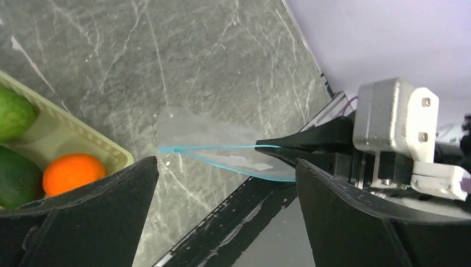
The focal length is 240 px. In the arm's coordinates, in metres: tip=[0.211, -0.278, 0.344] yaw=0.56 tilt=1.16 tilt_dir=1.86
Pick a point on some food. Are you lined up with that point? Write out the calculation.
Food: pixel (21, 191)
Spot straight below the gripper: (136, 174)
Gap right in the image ≈ -0.145 m
Gap up in the image ≈ -0.027 m
Image right, in the arm's axes = (cos(yaw), sin(yaw)) = (cos(0.56), sin(0.56)) = (0.847, 0.531)
Image up, in the arm's axes = (-sin(yaw), cos(yaw)) = (-0.531, 0.847)
Move = gap right × image right + gap up × image up = -0.145 × (0.847, 0.531) + (-0.027) × (-0.531, 0.847) = (-0.108, -0.100) m
Goal = tip + move = (0.211, -0.278) + (-0.108, -0.100) = (0.103, -0.378) m
Distance to move = √((-0.108)² + (-0.100)²) = 0.147 m
Lined up (within 0.02 m)? 0.147 ≥ 0.02, so no
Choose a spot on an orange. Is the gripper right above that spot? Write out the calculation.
Orange: pixel (75, 169)
Spot straight below the gripper: (136, 174)
Gap right in the image ≈ -0.090 m
Gap up in the image ≈ 0.002 m
Image right, in the arm's axes = (cos(yaw), sin(yaw)) = (cos(0.56), sin(0.56)) = (0.847, 0.531)
Image up, in the arm's axes = (-sin(yaw), cos(yaw)) = (-0.531, 0.847)
Move = gap right × image right + gap up × image up = -0.090 × (0.847, 0.531) + 0.002 × (-0.531, 0.847) = (-0.077, -0.046) m
Goal = tip + move = (0.211, -0.278) + (-0.077, -0.046) = (0.134, -0.324) m
Distance to move = √((-0.077)² + (-0.046)²) = 0.090 m
Lined up (within 0.02 m)? 0.090 ≥ 0.02, so no
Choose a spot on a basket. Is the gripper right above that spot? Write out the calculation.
Basket: pixel (58, 136)
Spot straight below the gripper: (136, 174)
Gap right in the image ≈ -0.122 m
Gap up in the image ≈ 0.055 m
Image right, in the arm's axes = (cos(yaw), sin(yaw)) = (cos(0.56), sin(0.56)) = (0.847, 0.531)
Image up, in the arm's axes = (-sin(yaw), cos(yaw)) = (-0.531, 0.847)
Move = gap right × image right + gap up × image up = -0.122 × (0.847, 0.531) + 0.055 × (-0.531, 0.847) = (-0.133, -0.018) m
Goal = tip + move = (0.211, -0.278) + (-0.133, -0.018) = (0.078, -0.296) m
Distance to move = √((-0.133)² + (-0.018)²) = 0.134 m
Lined up (within 0.02 m)? 0.134 ≥ 0.02, so no
